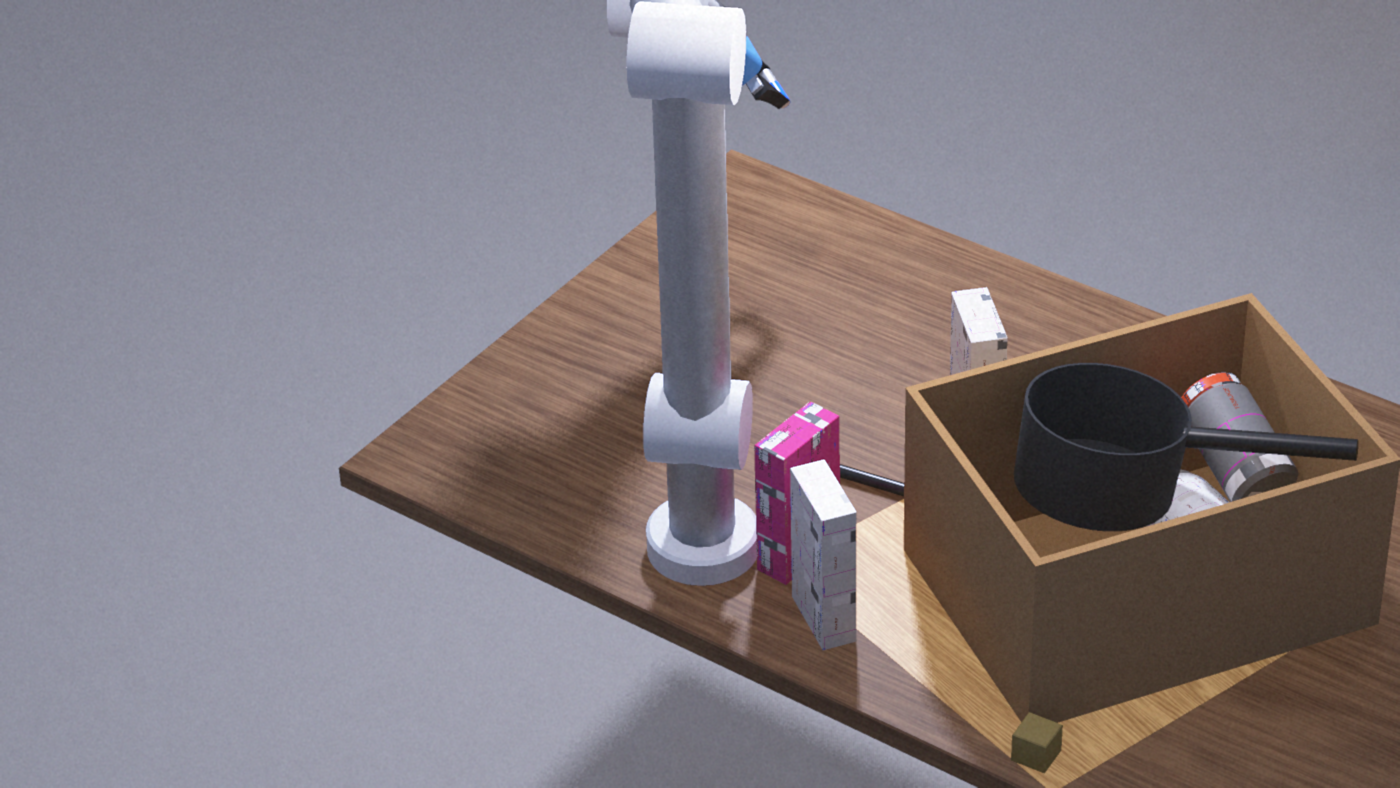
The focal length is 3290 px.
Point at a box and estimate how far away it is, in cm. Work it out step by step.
Location: (823, 554)
Endpoints: (822, 460), (825, 649)
Apparent size = sqrt((825 - 822)^2 + (649 - 460)^2) = 189 px
Physical size: about 19.8 cm
Depth = focal length * physical size / apparent size = 3290 * 19.8 / 189 = 344.7 cm
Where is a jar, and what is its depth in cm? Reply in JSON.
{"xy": [1236, 413], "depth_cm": 334.4}
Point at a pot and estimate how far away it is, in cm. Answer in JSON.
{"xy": [1123, 425], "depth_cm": 343.0}
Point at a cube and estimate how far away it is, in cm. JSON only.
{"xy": [1036, 742], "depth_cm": 321.1}
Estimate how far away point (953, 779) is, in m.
4.38
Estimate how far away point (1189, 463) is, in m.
3.57
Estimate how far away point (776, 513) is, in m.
3.40
